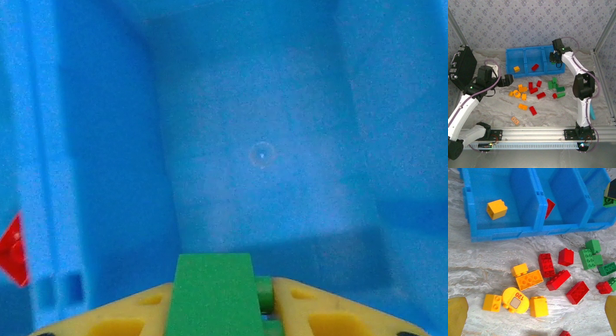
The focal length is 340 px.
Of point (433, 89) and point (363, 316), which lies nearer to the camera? point (363, 316)
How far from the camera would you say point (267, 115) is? 0.223 m
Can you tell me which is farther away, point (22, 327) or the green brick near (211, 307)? point (22, 327)
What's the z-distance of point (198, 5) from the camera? 0.230 m
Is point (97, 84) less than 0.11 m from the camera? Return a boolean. false
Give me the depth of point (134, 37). 0.217 m
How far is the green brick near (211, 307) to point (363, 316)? 0.031 m
